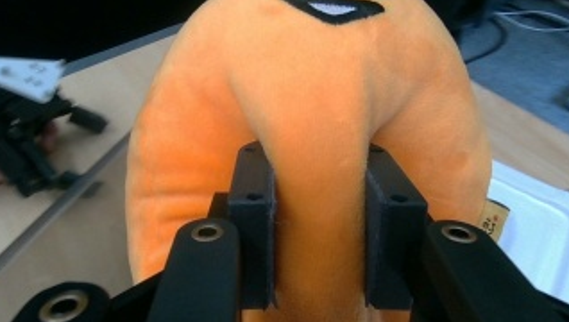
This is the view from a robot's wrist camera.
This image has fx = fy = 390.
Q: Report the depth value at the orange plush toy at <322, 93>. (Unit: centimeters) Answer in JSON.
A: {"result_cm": 8.7}
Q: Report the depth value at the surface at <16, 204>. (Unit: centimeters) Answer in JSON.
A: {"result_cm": 38.7}
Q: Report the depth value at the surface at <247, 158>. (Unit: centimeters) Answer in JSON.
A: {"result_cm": 9.4}
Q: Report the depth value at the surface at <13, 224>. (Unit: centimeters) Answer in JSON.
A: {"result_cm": 37.2}
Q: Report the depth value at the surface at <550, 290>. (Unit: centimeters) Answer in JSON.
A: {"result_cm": 33.6}
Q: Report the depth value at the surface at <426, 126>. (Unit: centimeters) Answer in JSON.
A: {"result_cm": 11.2}
